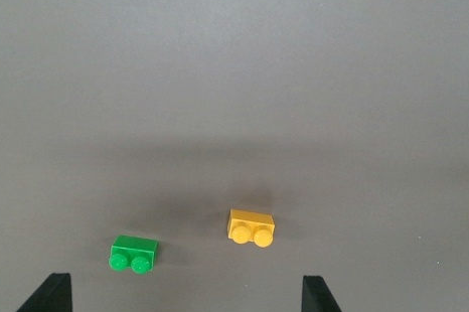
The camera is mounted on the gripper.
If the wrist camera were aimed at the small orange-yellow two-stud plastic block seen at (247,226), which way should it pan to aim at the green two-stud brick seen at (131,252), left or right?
left

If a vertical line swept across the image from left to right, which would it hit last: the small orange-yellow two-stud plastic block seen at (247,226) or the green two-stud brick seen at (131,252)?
the small orange-yellow two-stud plastic block

